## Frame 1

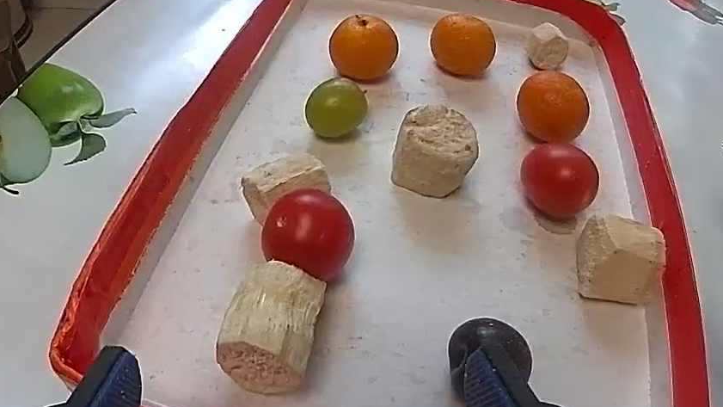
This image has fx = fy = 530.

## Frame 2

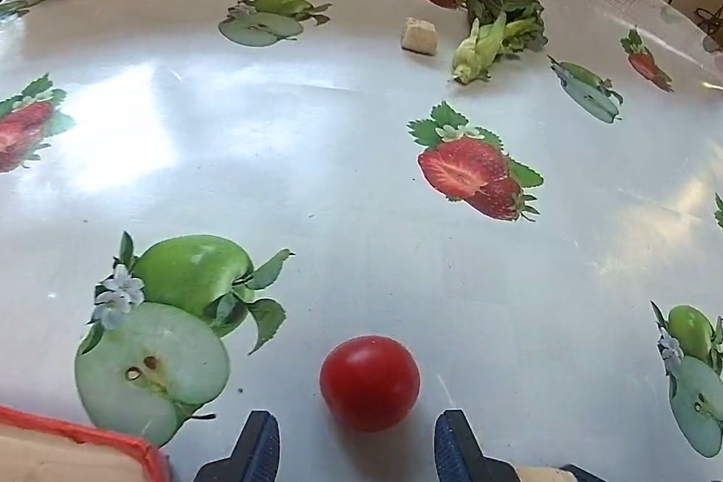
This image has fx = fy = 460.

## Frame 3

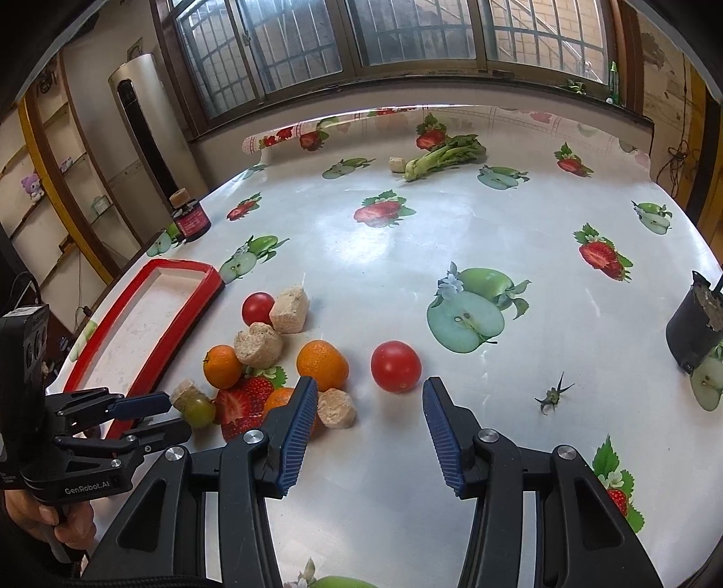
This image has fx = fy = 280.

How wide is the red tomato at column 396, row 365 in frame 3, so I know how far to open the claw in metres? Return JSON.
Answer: {"estimate_m": 0.032}
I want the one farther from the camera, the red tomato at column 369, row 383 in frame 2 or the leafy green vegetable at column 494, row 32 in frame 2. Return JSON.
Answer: {"estimate": "leafy green vegetable"}
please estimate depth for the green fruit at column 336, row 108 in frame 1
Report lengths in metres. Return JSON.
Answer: {"estimate_m": 0.226}
